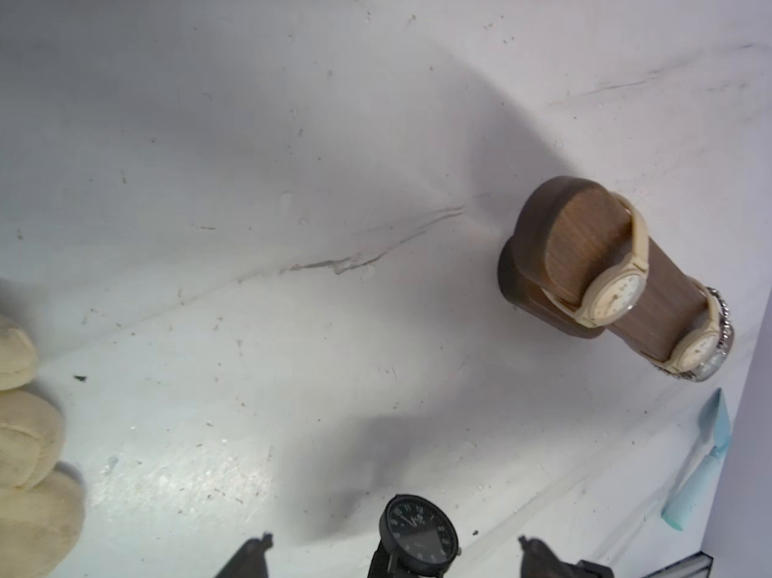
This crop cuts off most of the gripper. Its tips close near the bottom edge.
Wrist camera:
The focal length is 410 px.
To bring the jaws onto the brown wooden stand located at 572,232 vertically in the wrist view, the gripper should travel 0.042 m up.
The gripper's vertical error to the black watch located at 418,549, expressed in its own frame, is 0.084 m down.
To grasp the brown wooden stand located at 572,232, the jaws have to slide right.
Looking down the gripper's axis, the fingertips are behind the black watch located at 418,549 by 0.065 m.
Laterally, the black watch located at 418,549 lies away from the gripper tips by 0.009 m right.
